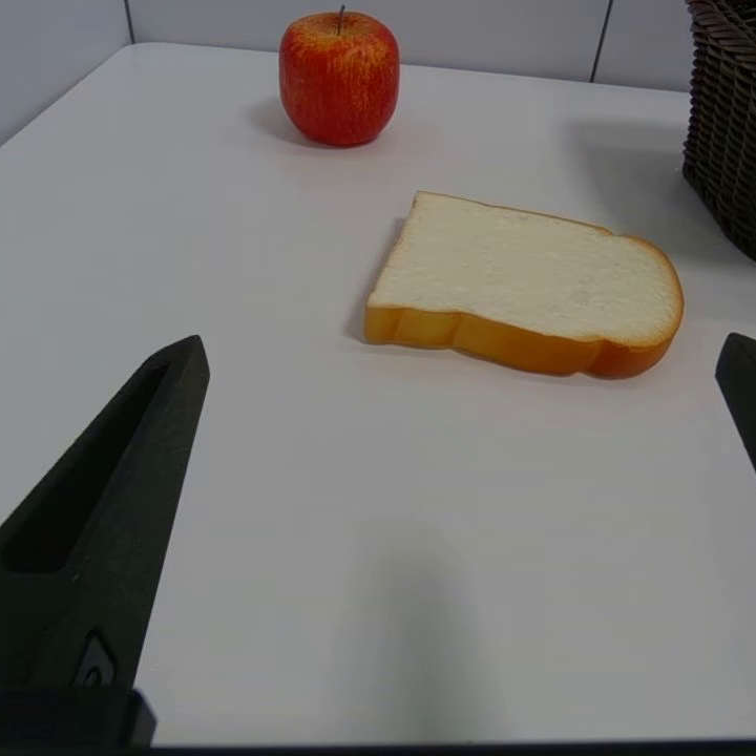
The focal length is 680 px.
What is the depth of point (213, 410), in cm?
25.3
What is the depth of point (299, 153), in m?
0.431
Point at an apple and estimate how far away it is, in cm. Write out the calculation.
Location: (338, 48)
Opposite edges: (279, 76), (398, 76)
Size in the image = 398 - 279 = 119 px
Physical size ≈ 7.3 cm
Distance = focal length · physical size / size in the image = 680 · 7.3 / 119 = 41.7 cm
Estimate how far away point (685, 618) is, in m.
0.204
